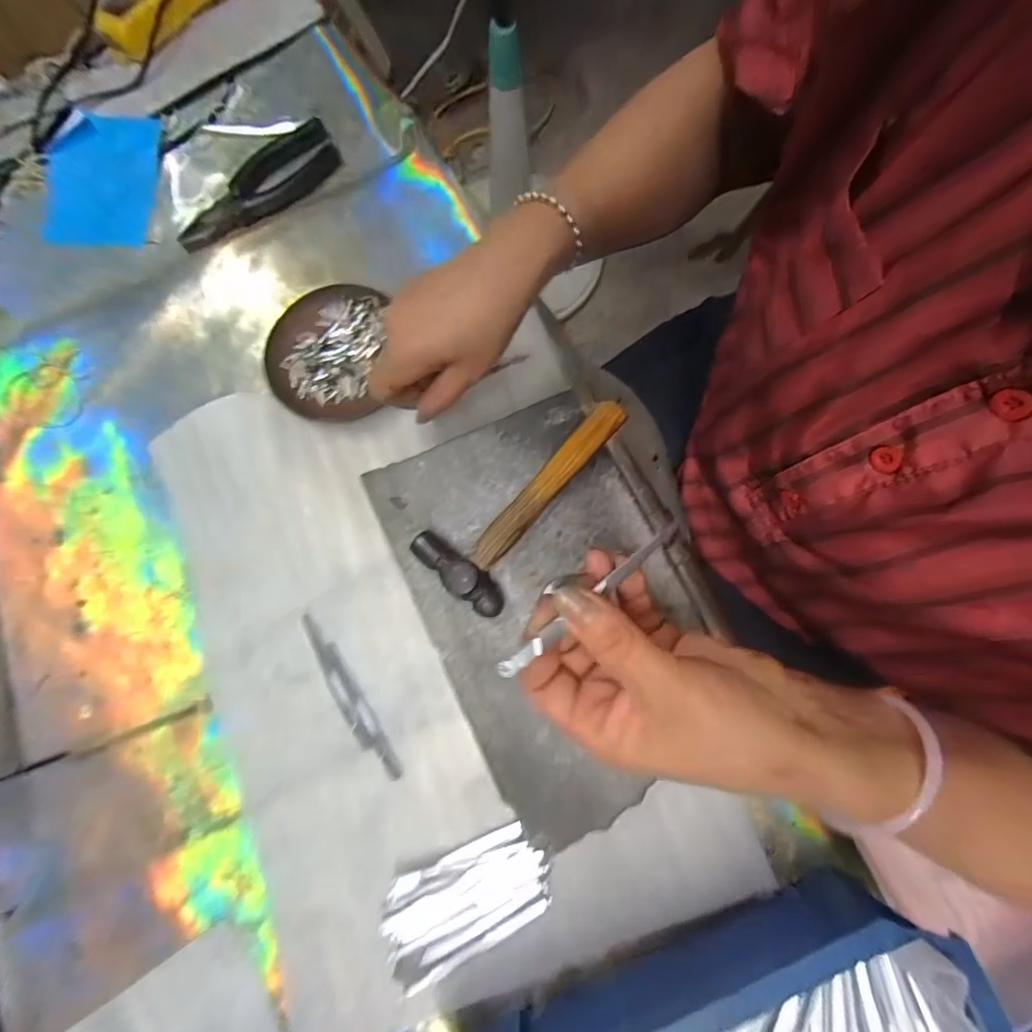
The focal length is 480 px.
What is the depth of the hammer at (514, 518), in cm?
29.5
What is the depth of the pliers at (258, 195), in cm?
42.9
